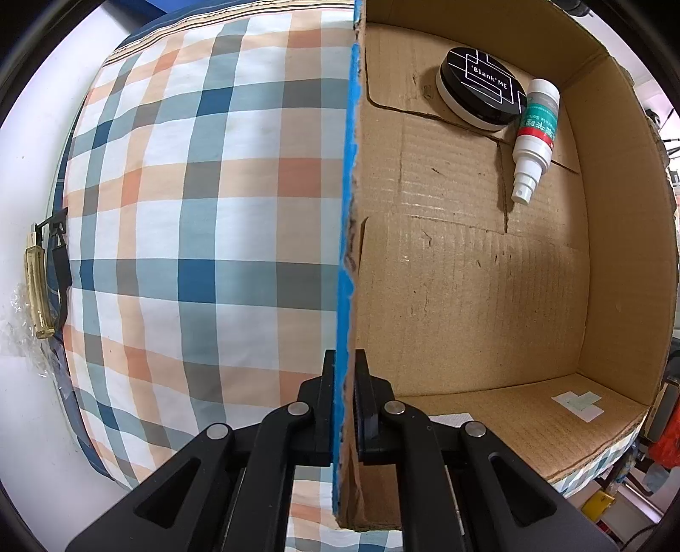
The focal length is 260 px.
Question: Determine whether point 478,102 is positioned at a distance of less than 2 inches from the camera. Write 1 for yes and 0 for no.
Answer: 0

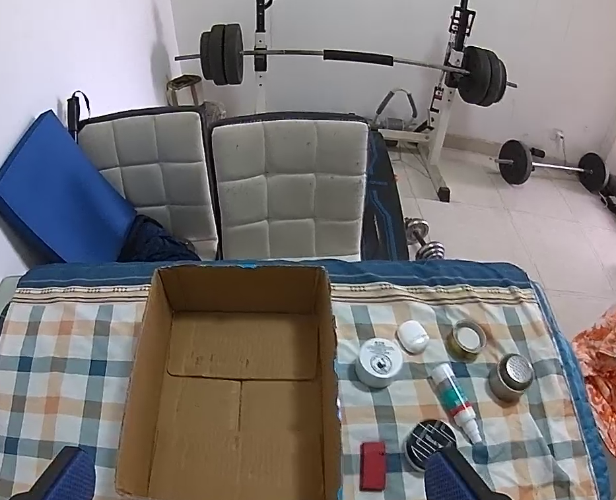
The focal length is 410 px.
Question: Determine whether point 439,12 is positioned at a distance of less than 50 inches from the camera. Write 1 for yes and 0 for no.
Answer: 0

